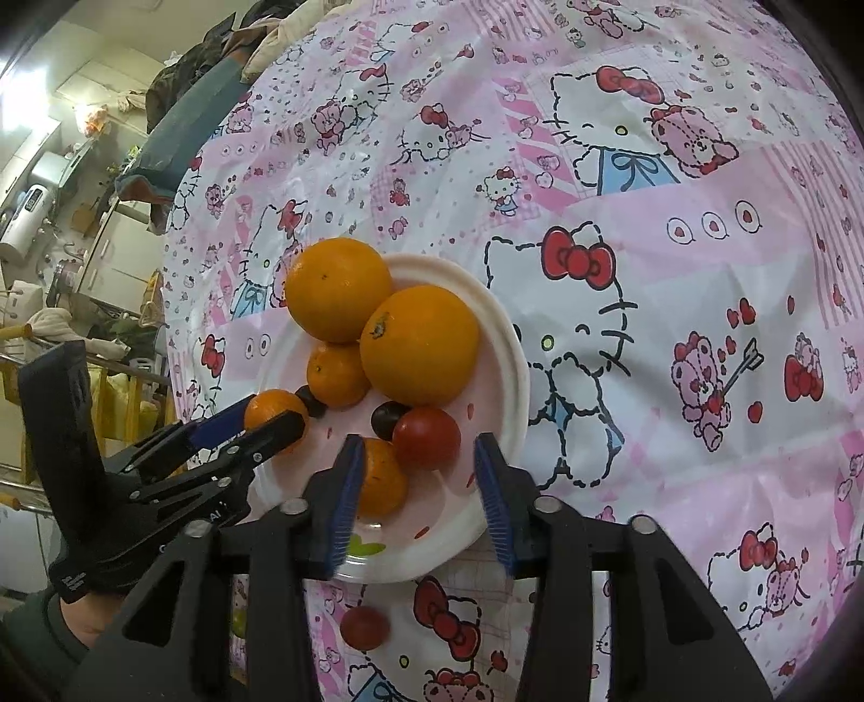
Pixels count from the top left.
line length the cloth near [685, 313] to the tomato near [427, 437]:
133 millimeters
the tomato near [427, 437] span across:
33 millimeters
less depth (the cloth near [685, 313] vs the plate):
the cloth
the tomato near [427, 437] depth value:
152 millimeters
